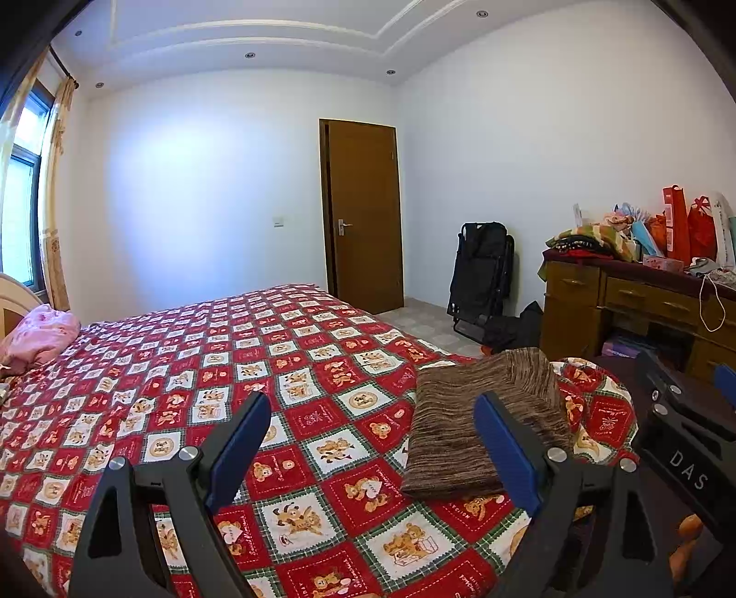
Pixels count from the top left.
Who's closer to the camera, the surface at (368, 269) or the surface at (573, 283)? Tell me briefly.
Closer: the surface at (573, 283)

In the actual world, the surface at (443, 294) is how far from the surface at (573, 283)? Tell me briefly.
It comes to 175 cm.

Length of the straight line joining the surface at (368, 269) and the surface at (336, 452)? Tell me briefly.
I get 264 cm.

